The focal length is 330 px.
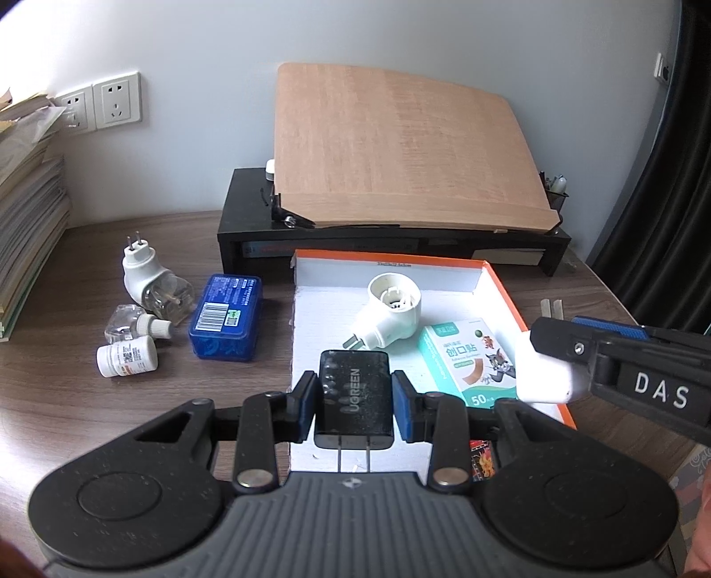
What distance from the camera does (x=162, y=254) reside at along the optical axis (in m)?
0.404

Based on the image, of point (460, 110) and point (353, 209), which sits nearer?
point (353, 209)

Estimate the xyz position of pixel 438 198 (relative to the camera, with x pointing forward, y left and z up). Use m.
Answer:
(0.361, -0.097, 0.121)

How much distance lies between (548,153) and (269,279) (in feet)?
2.014

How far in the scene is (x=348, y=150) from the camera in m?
0.365

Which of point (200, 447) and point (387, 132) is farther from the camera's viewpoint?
point (387, 132)

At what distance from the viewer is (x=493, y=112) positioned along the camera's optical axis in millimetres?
446

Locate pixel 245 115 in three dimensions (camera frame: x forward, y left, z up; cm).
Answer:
(42.5, 16.3, 28.5)

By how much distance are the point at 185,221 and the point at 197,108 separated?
0.183 meters

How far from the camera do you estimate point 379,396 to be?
0.139 m

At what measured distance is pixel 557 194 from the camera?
1.743ft

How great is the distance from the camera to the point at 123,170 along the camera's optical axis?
421mm

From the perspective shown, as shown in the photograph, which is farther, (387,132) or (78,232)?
(78,232)

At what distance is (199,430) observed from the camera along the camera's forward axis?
0.250 ft

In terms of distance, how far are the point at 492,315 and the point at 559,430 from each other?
1.020ft

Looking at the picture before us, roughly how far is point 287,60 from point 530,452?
0.521m

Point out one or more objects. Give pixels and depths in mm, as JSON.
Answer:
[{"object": "plaster pack", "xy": [467, 360], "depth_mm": 285}, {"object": "black charger", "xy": [354, 395], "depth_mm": 139}, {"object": "orange-rimmed box", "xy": [497, 286], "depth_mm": 357}]

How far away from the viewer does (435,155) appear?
1.289ft
